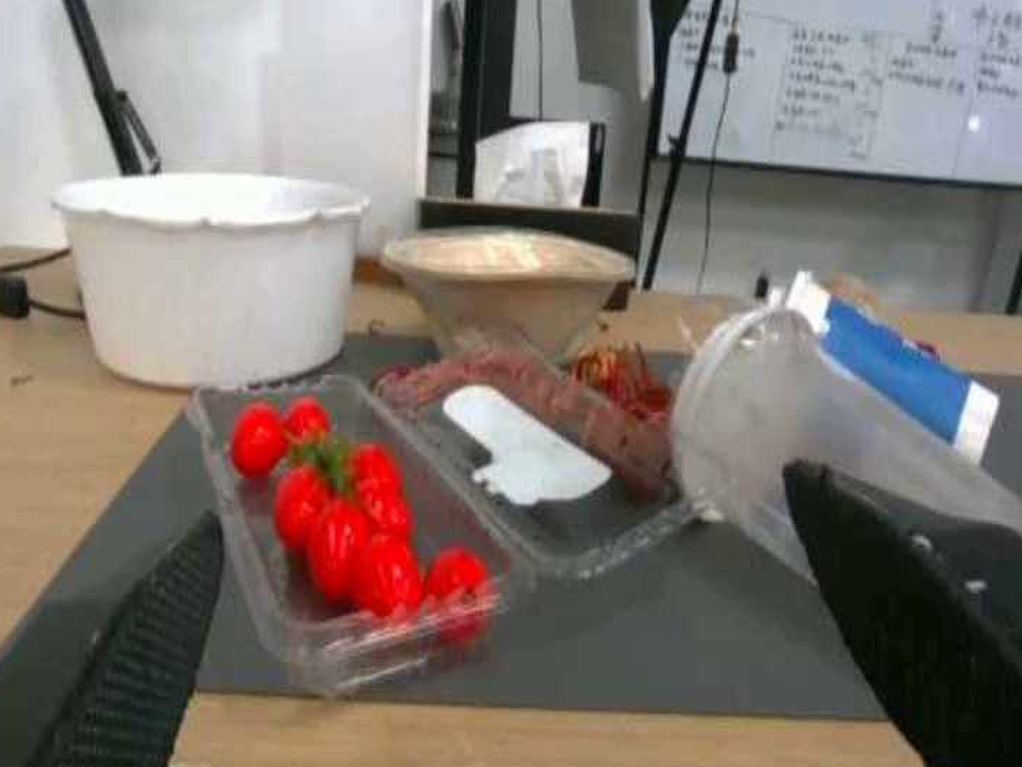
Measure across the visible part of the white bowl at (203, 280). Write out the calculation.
Actual span ~ 17.8 cm
Opposite edges: (79, 280), (350, 280)
Span in the image = 350 - 79 = 271 px
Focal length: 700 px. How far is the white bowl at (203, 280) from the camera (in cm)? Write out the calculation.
Distance = focal length * actual span / span in the image = 700 * 17.8 / 271 = 46.0 cm
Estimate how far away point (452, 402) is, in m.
0.403
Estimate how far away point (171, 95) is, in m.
0.750
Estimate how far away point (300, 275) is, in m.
0.458
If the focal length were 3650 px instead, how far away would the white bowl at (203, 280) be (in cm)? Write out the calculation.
Distance = focal length * actual span / span in the image = 3650 * 17.8 / 271 = 239.7 cm
